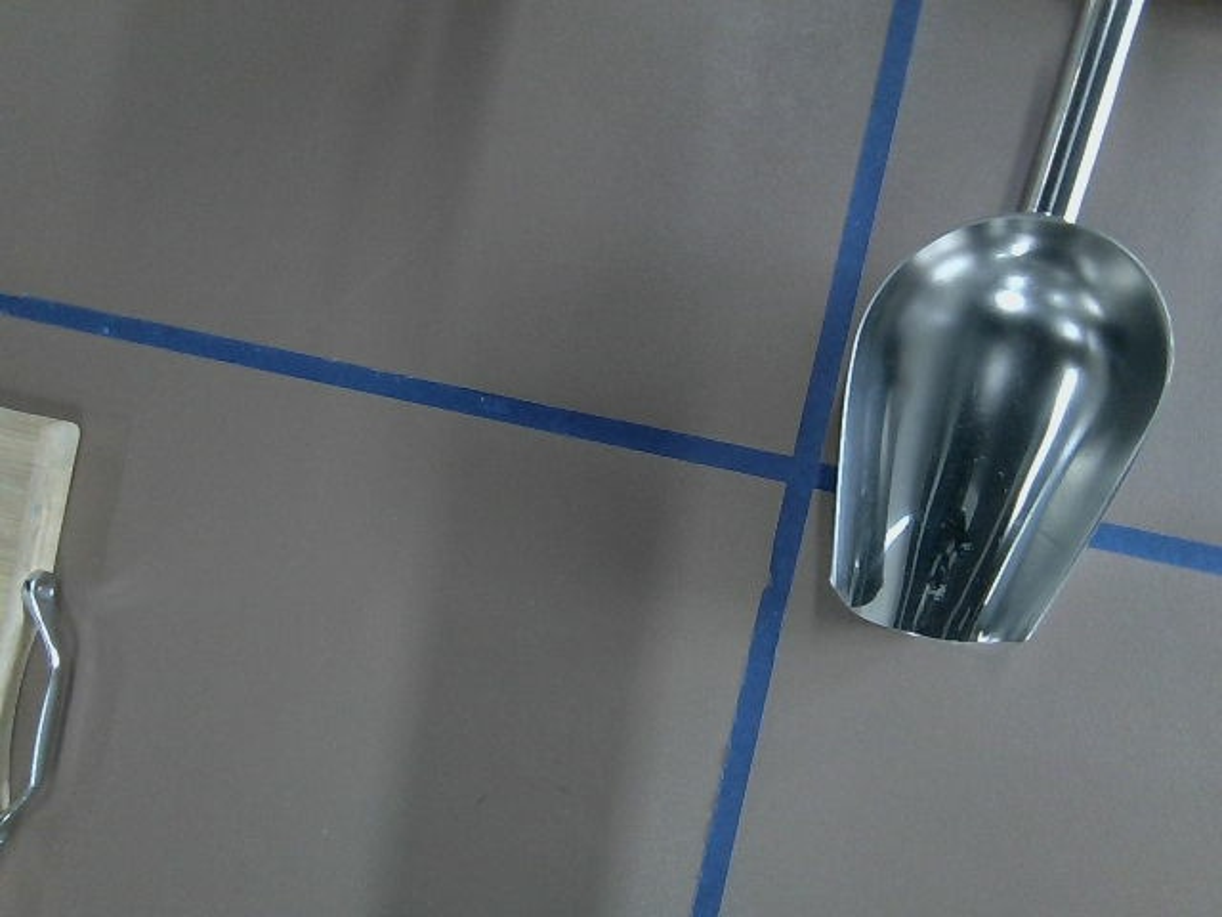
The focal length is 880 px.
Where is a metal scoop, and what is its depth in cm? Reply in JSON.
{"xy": [995, 447], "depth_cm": 29.6}
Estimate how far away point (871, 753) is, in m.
0.327
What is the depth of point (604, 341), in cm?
34.0
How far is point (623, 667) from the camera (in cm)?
33.8
